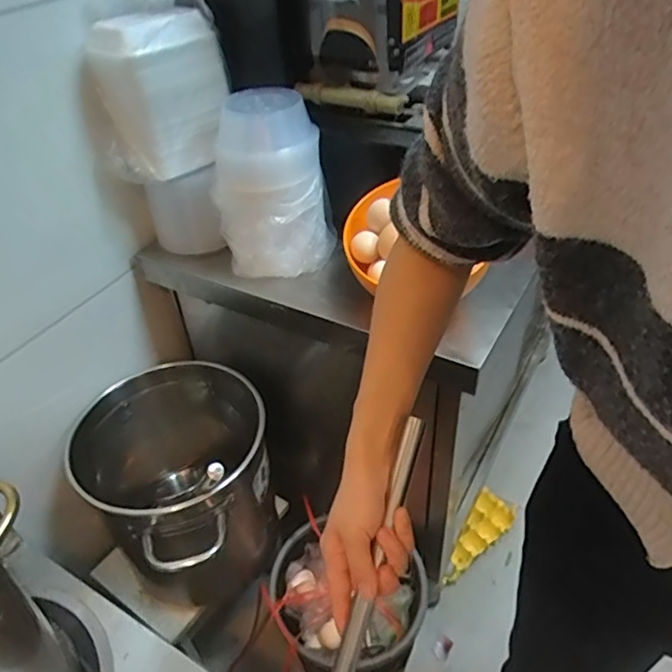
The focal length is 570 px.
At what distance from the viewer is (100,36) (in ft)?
2.512

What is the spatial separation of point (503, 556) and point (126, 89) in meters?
1.174

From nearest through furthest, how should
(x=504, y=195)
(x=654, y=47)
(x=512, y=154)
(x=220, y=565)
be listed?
(x=654, y=47)
(x=512, y=154)
(x=504, y=195)
(x=220, y=565)

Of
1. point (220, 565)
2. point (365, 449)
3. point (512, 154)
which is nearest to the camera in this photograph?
point (512, 154)

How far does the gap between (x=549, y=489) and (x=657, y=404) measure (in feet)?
1.221

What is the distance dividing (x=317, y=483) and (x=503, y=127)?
3.365 ft

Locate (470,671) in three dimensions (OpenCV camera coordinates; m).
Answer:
(0.266, 0.665, 1.128)

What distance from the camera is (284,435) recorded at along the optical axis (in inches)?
42.42

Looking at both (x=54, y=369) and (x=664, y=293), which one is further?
(x=54, y=369)

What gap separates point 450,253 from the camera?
0.433 meters

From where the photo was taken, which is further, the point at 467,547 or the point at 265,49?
the point at 467,547

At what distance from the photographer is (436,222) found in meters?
0.399

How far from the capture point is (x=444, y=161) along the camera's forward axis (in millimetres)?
362

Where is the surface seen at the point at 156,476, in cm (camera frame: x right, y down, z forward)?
(-34.3, 26.9, 109.1)

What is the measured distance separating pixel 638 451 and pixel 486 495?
1.133 m

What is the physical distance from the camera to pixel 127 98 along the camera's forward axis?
767 millimetres

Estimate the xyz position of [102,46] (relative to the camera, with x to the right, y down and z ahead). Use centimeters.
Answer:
(-31.1, -38.6, 76.0)

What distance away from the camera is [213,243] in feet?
3.038

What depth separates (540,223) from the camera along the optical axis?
0.871ft

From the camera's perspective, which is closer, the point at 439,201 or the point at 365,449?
the point at 439,201

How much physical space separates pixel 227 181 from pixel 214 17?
24.6 cm

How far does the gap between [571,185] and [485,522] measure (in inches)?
48.05

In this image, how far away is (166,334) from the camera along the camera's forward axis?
1.084 metres
